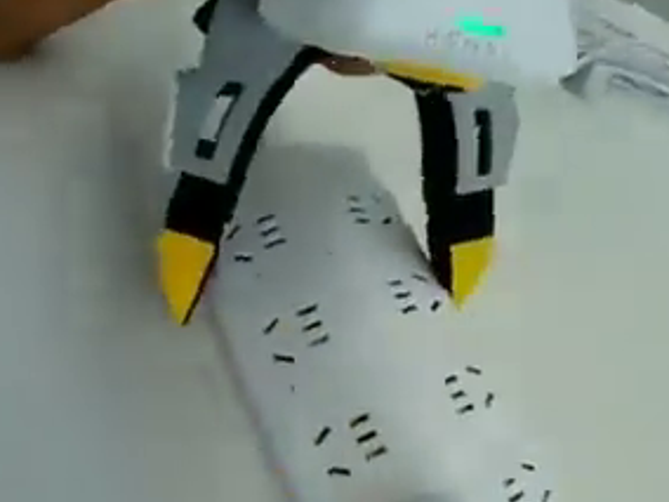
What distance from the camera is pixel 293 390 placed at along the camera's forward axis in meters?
0.176

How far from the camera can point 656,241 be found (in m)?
0.298

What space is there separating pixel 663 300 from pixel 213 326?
268mm

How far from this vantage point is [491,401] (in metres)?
0.185

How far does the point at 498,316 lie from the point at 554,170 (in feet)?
0.447

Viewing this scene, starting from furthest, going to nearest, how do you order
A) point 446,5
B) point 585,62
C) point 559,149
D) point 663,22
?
1. point 663,22
2. point 585,62
3. point 559,149
4. point 446,5

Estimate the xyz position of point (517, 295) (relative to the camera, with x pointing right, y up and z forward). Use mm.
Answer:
(94, -23, 245)

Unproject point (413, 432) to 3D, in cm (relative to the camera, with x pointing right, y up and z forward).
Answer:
(2.7, -6.5, 16.8)

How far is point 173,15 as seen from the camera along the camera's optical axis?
33.0cm

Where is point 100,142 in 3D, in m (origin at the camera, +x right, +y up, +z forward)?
(-0.133, 0.062, 0.251)

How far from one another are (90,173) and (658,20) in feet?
2.706

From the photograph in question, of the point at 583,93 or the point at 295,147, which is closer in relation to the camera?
the point at 295,147

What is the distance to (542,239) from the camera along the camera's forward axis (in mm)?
272

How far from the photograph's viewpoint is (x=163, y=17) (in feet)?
1.072

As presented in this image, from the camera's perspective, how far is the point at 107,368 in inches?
7.36

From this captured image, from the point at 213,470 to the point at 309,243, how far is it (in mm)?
96

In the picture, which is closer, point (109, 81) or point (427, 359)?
point (427, 359)

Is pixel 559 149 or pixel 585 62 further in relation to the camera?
pixel 585 62

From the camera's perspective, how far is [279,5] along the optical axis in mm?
95

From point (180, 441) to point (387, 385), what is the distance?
0.084 meters

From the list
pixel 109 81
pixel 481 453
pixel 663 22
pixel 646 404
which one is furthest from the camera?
pixel 663 22

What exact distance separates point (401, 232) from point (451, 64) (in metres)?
0.134

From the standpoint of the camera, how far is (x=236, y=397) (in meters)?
0.191
